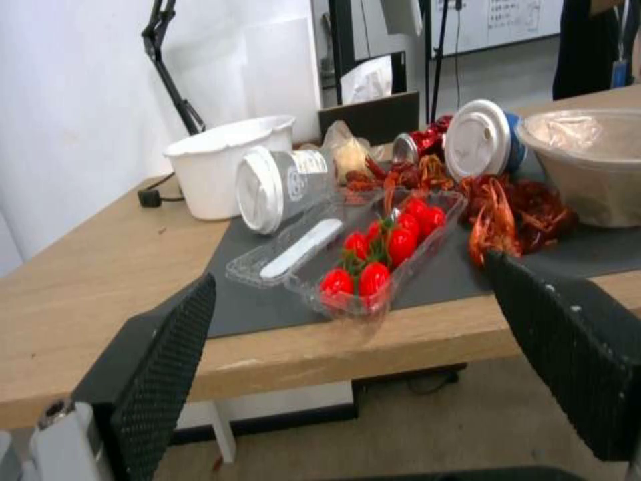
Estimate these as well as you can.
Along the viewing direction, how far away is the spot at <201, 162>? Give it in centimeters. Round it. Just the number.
46
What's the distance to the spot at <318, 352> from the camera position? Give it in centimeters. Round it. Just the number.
24
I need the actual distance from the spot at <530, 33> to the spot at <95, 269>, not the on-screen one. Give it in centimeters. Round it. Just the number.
296
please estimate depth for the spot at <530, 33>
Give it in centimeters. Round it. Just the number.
239
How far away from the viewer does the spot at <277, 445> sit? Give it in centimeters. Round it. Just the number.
108
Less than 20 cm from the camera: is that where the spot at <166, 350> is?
yes
